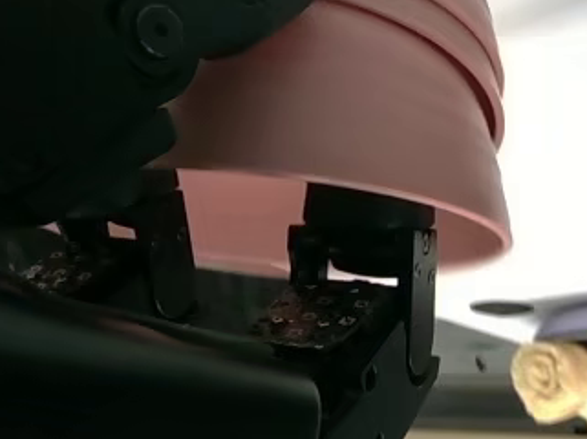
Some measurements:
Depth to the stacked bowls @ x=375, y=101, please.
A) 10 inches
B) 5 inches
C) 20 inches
B)
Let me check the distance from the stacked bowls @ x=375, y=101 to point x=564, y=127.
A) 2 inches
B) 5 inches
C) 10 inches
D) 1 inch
C)
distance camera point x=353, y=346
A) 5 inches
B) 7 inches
A)
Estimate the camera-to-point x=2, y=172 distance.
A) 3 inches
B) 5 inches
A)
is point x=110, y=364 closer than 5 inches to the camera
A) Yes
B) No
A)
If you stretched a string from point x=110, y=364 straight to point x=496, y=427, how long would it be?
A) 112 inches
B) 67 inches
B)
